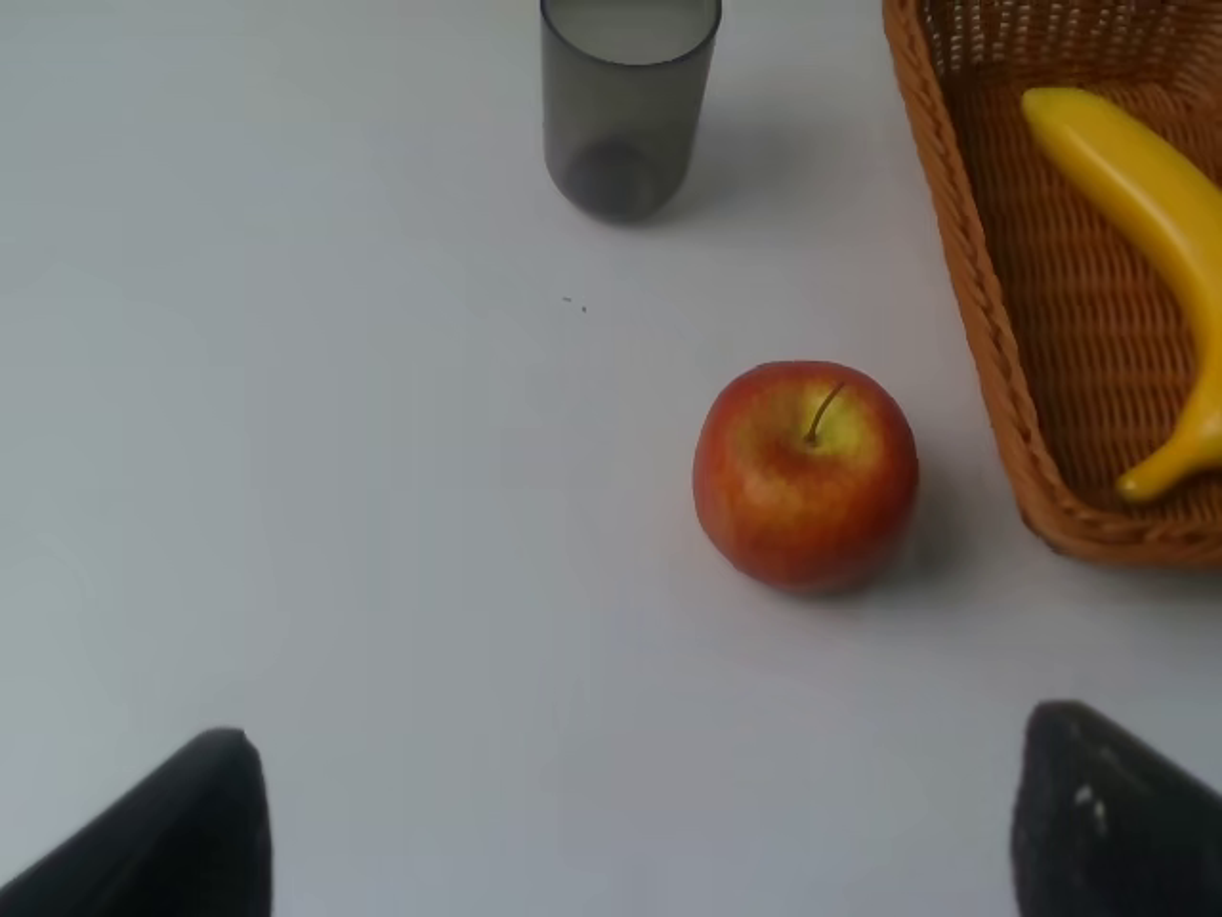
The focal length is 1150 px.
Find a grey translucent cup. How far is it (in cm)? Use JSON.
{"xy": [627, 102], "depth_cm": 43.3}
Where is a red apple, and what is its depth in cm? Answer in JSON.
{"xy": [806, 474], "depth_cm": 38.2}
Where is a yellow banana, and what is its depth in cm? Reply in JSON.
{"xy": [1148, 230], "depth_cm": 47.7}
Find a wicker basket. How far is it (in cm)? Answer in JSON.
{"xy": [974, 270], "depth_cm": 43.1}
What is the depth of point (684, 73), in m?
0.429
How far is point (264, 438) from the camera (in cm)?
43.9
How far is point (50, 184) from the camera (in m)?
0.481
